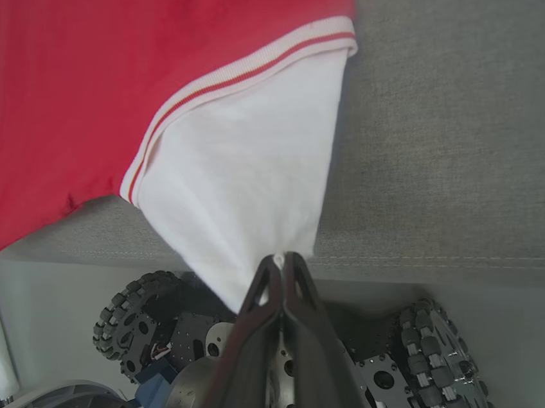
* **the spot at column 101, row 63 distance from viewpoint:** 21.0 centimeters.
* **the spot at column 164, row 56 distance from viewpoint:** 18.5 centimeters.
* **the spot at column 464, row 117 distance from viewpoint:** 13.2 centimeters.
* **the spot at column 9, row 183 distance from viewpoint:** 28.3 centimeters.
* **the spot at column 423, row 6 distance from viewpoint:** 13.5 centimeters.
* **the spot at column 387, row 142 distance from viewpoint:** 14.7 centimeters.
